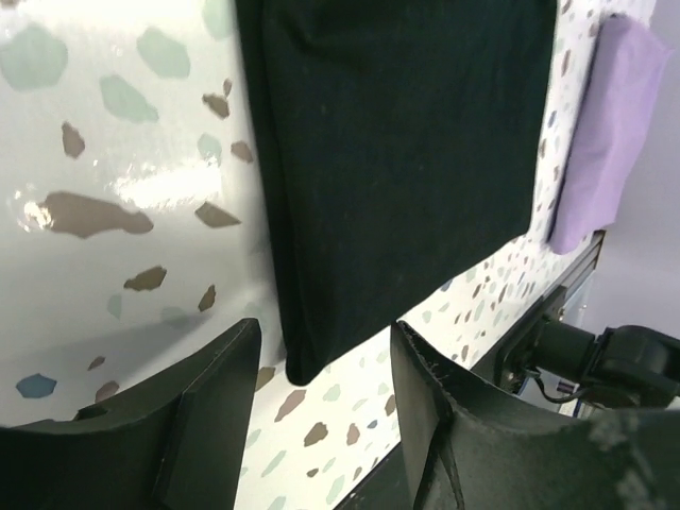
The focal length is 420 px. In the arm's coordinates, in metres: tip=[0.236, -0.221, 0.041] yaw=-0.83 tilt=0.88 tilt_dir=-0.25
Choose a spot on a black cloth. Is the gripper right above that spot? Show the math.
Black cloth: pixel (397, 108)
Where the gripper would land: (262, 291)
Error right in the picture ≈ 0.073 m
Error up in the picture ≈ 0.070 m
Picture right, in the arm's axes = (cos(yaw), sin(yaw)) = (cos(-0.83), sin(-0.83)) = (0.675, -0.738)
Picture up, in the arm's axes = (-sin(yaw), cos(yaw)) = (0.738, 0.675)
Move = error right × picture right + error up × picture up = 0.073 × (0.675, -0.738) + 0.070 × (0.738, 0.675) = (0.101, -0.007) m
New position = tip + move = (0.236, -0.221) + (0.101, -0.007) = (0.337, -0.228) m
Distance to move = √(0.101² + (-0.007)²) = 0.101 m
Lined up (within 0.02 m)? 0.101 ≥ 0.02, so no
